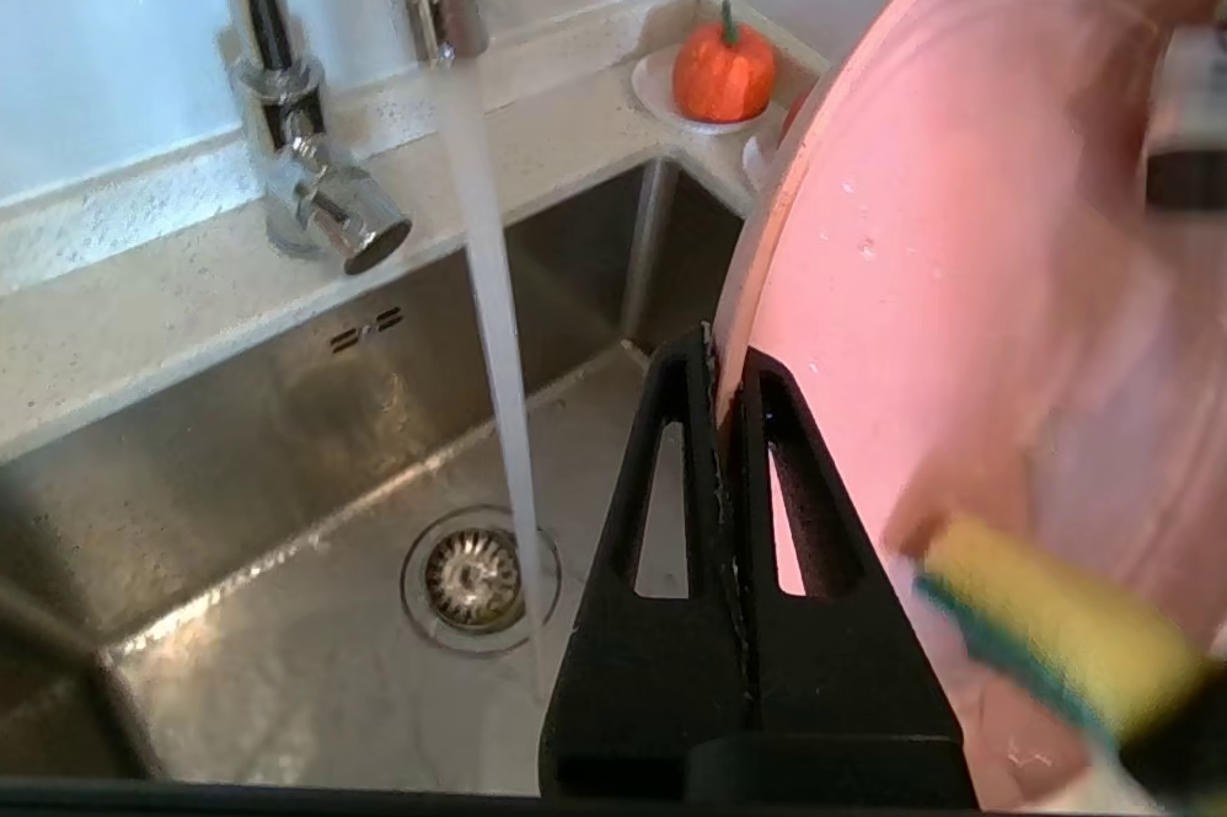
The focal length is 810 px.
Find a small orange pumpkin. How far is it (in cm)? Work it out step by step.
Location: (721, 71)
Edge pixels: (682, 118), (764, 34)
Size in pixels = √((764 - 682)² + (118 - 34)²) = 117 px
Real size ≈ 8.3 cm
Distance = focal length · real size / size in pixels = 810 · 8.3 / 117 = 57.5 cm
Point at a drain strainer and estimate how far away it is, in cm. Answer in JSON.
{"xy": [475, 573], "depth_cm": 63.7}
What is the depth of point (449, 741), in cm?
56.3
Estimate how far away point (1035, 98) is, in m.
0.165
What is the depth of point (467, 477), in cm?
68.1
